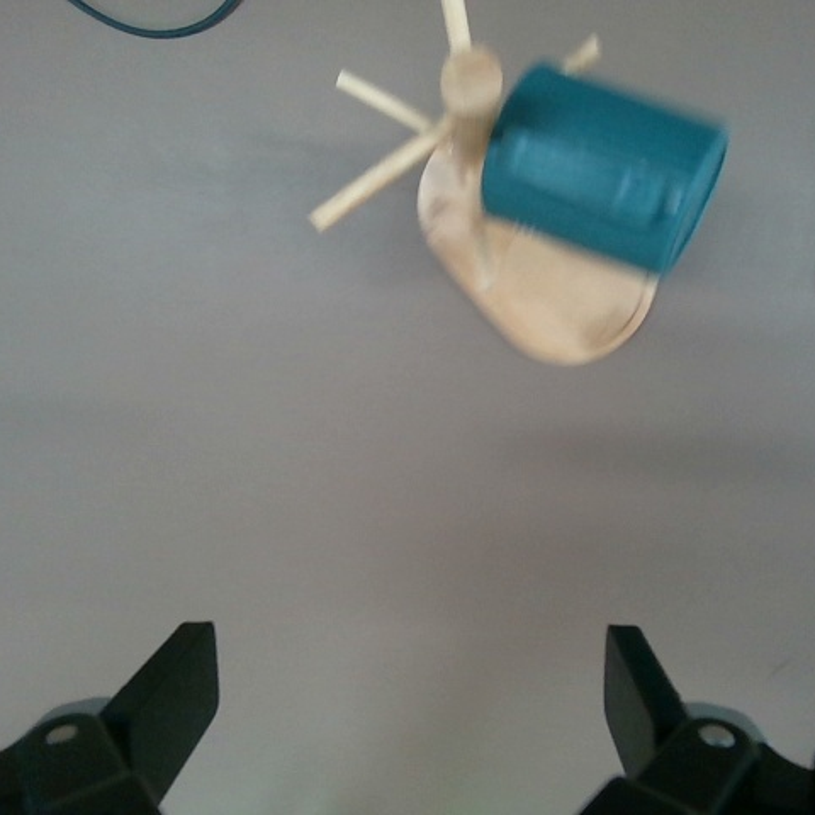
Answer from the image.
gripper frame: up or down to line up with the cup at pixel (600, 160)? up
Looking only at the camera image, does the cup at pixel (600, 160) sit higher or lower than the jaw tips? higher
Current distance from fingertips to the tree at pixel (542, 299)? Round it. 42 centimetres
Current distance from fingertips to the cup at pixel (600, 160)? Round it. 22 centimetres
